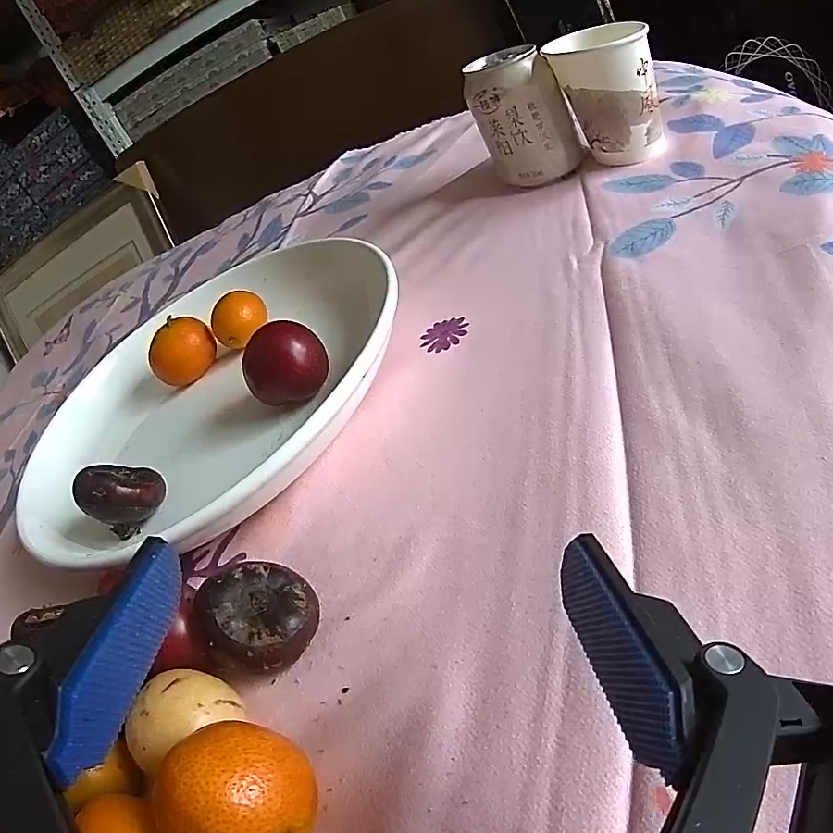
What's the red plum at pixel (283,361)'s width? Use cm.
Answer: My estimate is 4.2 centimeters.
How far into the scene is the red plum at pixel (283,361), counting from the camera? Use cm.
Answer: 25.6 centimeters from the camera.
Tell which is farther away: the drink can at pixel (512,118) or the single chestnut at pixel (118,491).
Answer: The drink can.
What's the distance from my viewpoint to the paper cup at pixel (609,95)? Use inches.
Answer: 11.5 inches, roughly.
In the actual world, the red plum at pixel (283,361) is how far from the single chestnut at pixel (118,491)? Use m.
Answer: That's roughly 0.099 meters.
